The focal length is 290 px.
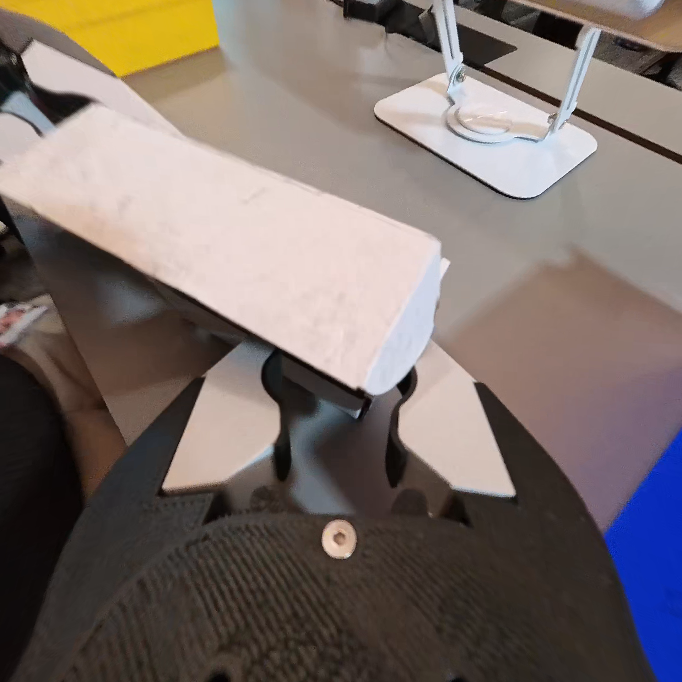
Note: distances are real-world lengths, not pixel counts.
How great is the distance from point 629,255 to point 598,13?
0.18 m

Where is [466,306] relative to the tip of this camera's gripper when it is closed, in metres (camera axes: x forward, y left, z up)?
(0.074, -0.100, 0.013)

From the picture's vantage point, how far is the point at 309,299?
79mm

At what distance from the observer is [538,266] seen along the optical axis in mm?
246

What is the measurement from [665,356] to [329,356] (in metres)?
0.28

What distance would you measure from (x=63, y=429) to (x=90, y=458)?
36mm

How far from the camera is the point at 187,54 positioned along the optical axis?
402 millimetres

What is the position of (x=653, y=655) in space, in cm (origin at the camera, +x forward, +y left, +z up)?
(9.5, -10.4, -10.5)

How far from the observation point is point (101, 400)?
28.0cm

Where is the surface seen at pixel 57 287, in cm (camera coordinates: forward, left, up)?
(22.5, 22.3, 4.2)

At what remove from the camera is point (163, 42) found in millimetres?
376

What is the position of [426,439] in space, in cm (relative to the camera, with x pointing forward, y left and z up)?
(7.2, -2.1, -2.5)

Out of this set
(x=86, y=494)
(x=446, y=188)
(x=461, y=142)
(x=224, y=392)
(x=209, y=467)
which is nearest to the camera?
(x=209, y=467)

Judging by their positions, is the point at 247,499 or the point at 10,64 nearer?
the point at 247,499

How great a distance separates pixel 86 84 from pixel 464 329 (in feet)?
0.90

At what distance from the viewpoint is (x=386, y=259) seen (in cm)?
8.2

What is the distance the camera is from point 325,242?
0.09 meters

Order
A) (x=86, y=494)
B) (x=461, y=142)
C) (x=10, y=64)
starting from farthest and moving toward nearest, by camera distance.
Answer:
(x=461, y=142)
(x=86, y=494)
(x=10, y=64)

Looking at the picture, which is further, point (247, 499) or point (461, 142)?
point (461, 142)

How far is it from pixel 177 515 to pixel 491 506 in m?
0.06

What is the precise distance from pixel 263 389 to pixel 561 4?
30.2cm

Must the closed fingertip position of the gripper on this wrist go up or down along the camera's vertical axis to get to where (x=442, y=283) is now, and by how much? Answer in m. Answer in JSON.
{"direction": "up", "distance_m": 0.033}

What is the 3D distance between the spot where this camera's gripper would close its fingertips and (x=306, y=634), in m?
0.13

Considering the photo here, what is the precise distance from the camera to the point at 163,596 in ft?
0.14

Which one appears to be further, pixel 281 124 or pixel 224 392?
pixel 281 124

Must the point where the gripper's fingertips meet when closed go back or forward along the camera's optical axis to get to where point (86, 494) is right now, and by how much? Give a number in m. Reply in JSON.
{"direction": "forward", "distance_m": 0.068}

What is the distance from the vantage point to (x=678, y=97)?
38.2 cm
